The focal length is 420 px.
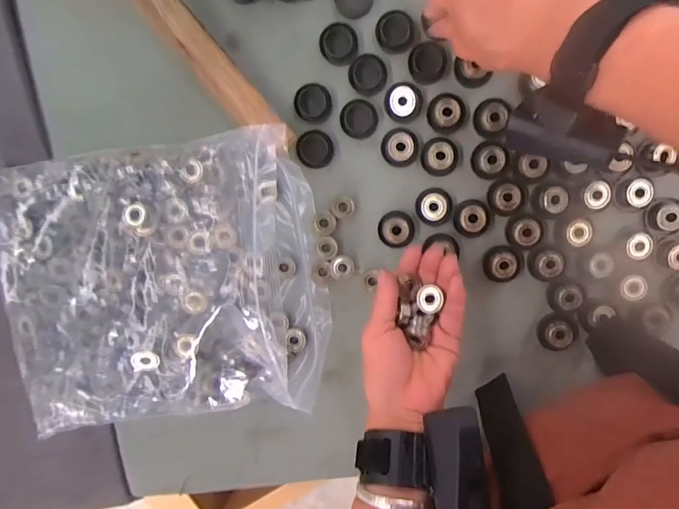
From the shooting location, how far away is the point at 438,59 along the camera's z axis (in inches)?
13.19

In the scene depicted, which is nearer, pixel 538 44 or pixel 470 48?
pixel 538 44

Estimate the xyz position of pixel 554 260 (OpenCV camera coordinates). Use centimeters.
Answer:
(18.2, 0.5, 33.6)

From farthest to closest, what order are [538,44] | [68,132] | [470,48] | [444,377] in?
1. [68,132]
2. [444,377]
3. [470,48]
4. [538,44]

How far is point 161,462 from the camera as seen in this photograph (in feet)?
1.838

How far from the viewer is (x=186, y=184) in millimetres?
352

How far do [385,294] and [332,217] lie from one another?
89 mm

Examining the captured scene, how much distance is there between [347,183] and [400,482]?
234 mm

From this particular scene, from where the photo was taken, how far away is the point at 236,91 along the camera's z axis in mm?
340

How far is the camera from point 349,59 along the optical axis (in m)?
0.352

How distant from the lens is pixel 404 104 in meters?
0.340

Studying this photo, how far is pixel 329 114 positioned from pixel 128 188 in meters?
0.173

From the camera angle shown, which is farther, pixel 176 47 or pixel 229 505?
pixel 229 505

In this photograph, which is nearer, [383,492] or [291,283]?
[383,492]

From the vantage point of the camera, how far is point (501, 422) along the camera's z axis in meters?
0.311

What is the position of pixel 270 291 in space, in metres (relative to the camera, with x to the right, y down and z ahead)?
(-0.061, 0.033, 0.382)

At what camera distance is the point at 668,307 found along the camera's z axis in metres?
0.329

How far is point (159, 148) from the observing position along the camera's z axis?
0.360m

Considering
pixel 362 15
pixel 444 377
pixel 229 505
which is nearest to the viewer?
pixel 444 377

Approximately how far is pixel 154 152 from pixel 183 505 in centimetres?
147.3

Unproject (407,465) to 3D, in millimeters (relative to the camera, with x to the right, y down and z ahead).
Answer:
(47, 144, 281)

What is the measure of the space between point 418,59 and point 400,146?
7.2 centimetres

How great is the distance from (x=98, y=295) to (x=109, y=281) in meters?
0.015
